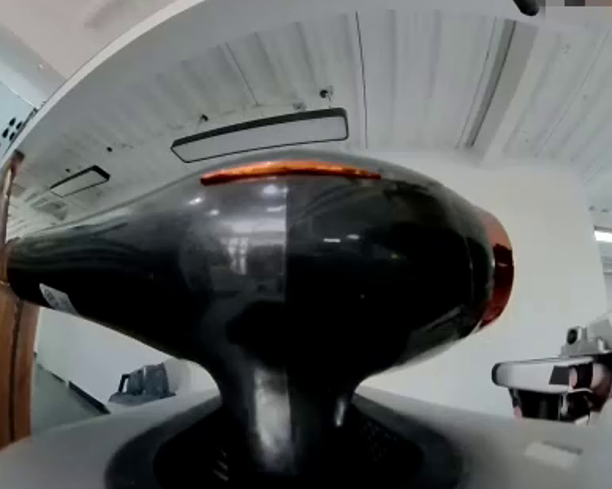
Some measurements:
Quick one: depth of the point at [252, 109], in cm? 161.5
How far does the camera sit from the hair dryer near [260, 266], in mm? 66
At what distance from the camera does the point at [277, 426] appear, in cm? 6.8
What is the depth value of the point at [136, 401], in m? 1.246
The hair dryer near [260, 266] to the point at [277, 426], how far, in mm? 56
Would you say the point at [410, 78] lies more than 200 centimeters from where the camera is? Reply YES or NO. NO
